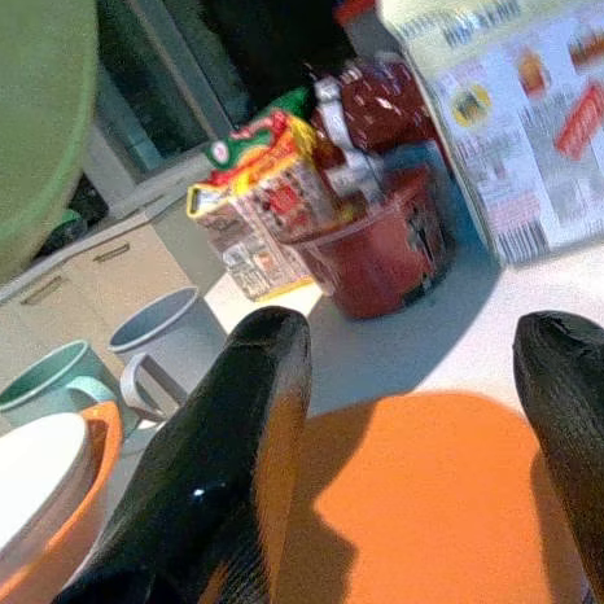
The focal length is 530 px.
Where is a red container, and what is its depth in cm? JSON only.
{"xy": [377, 263], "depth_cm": 37.9}
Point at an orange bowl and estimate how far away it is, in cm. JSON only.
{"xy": [40, 578], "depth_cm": 24.2}
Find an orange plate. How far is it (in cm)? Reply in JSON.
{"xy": [427, 503], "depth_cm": 22.0}
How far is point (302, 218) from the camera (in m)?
0.497
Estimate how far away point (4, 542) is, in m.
0.240
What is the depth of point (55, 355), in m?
0.449
